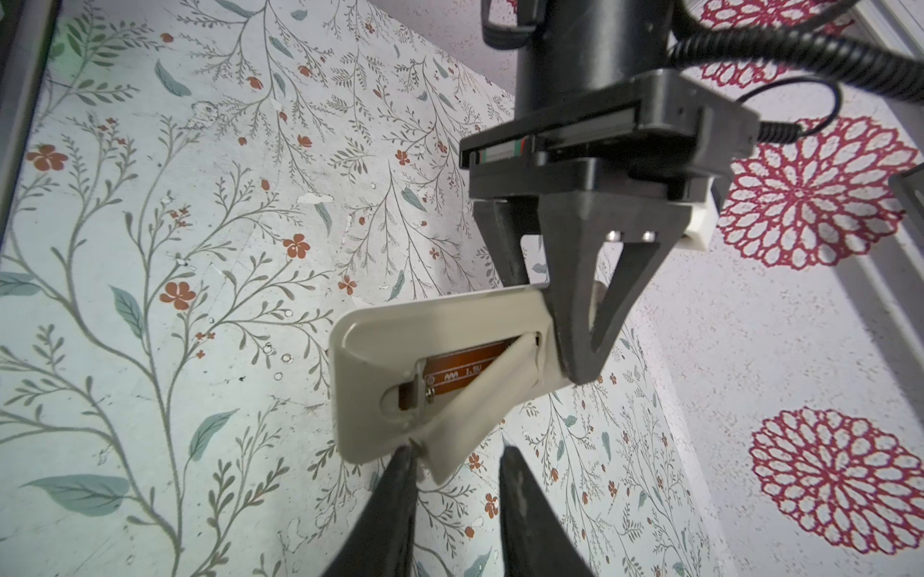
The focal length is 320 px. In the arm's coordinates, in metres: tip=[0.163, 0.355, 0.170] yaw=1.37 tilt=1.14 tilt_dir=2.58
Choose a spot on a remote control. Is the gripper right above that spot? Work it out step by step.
Remote control: at (380, 350)
Spot straight below the gripper: (424, 467)
Offset right in the image ~ -0.026 m
Offset up in the image ~ 0.028 m
Image right, in the arm's axes = (cos(yaw), sin(yaw)) = (cos(1.37), sin(1.37)) = (0.199, 0.980)
Image up, in the arm's axes = (-sin(yaw), cos(yaw)) = (-0.980, 0.199)
Move = offset right * image right + offset up * image up = -0.026 * (0.199, 0.980) + 0.028 * (-0.980, 0.199) = (-0.033, -0.020) m
Target = tip + move = (0.163, 0.355) + (-0.033, -0.020) = (0.130, 0.335) m
Length of the move = sqrt((-0.033)**2 + (-0.020)**2) = 0.039 m
Lined up (within 0.02 m)? 0.039 >= 0.02, so no
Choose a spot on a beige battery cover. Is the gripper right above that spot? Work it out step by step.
Beige battery cover: at (480, 399)
Spot straight below the gripper: (424, 467)
Offset right in the image ~ 0.015 m
Offset up in the image ~ 0.020 m
Image right, in the arm's axes = (cos(yaw), sin(yaw)) = (cos(1.37), sin(1.37)) = (0.199, 0.980)
Image up, in the arm's axes = (-sin(yaw), cos(yaw)) = (-0.980, 0.199)
Move = offset right * image right + offset up * image up = 0.015 * (0.199, 0.980) + 0.020 * (-0.980, 0.199) = (-0.017, 0.019) m
Target = tip + move = (0.163, 0.355) + (-0.017, 0.019) = (0.146, 0.374) m
Length of the move = sqrt((-0.017)**2 + 0.019**2) = 0.025 m
Lined up (within 0.02 m)? 0.025 >= 0.02, so no
